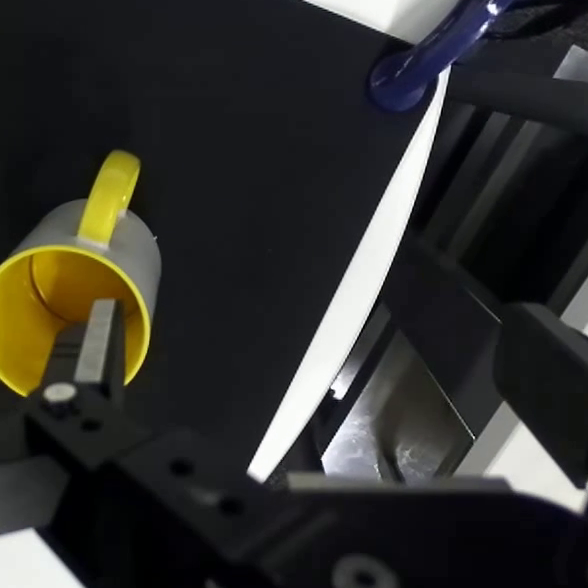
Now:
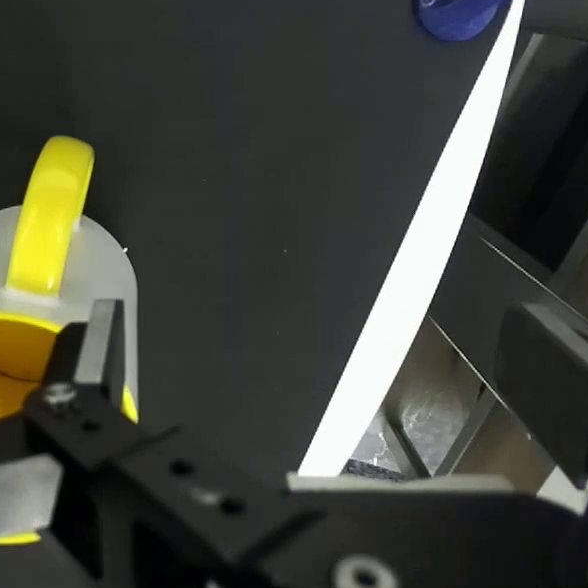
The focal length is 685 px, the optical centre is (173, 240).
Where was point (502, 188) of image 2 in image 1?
[499, 250]
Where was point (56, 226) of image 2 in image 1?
[112, 202]
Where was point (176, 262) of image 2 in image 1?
[190, 251]
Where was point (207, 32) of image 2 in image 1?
[223, 92]
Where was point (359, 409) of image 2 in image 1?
[319, 380]
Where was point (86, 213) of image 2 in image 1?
[131, 206]
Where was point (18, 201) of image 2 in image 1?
[86, 192]
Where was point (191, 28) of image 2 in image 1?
[213, 89]
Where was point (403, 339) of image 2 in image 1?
[354, 327]
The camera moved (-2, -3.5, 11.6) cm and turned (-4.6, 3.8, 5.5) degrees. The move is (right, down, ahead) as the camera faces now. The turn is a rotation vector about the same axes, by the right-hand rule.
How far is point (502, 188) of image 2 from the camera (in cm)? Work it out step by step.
Same point in image 1: (499, 250)
Lens distortion: small
With the camera's turn undone = (499, 250) rotated by (4.6, -3.8, -5.5) degrees = (443, 167)
Shift in x = 443 - 502 = -59 px
Pixels from centre = 443 - 173 = 270 px
Depth = (focal length * move right - pixels from centre * move ahead) / shift = (685 * (-2) - 270 * 11.6) / (-59) = (-1370 - 3132) / (-59) = -4502 / (-59) = 76.3 cm
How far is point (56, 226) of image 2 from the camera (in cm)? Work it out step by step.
Same point in image 1: (112, 202)
Lens distortion: small
With the camera's turn undone = (112, 202) rotated by (4.6, -3.8, -5.5) degrees = (59, 154)
Shift in y = 154 - 226 = -72 px
Pixels from centre = 154 - 240 = -86 px
Depth = (focal length * move down - pixels from centre * move ahead) / shift = (685 * (-3.5) - (-86) * 11.6) / (-72) = (-2397.5 - (-997.6)) / (-72) = -1399.9 / (-72) = 19.4 cm
